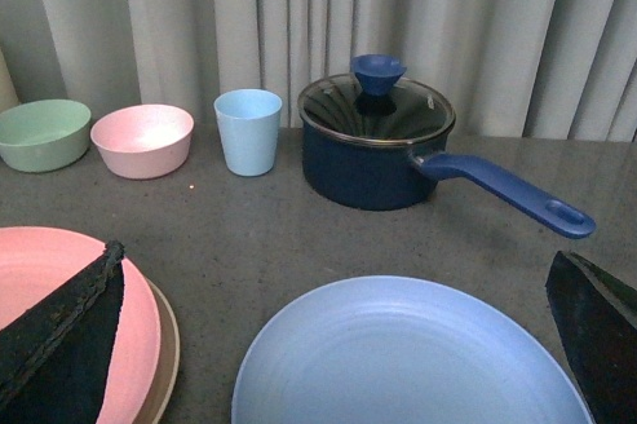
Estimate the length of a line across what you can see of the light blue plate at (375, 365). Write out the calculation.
True size ≈ 22.0 cm
Opposite edges: (242, 365), (558, 365)
Size in pixels = 558 - 242 = 316 px
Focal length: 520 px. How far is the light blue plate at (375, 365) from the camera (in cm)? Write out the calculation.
Distance from the camera = focal length * true size / size in pixels = 520 * 22.0 / 316 = 36.2 cm
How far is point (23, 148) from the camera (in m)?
0.597
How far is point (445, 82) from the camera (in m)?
0.698
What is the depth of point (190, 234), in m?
0.523
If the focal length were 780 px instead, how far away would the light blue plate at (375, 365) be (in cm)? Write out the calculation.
Distance from the camera = focal length * true size / size in pixels = 780 * 22.0 / 316 = 54.3 cm
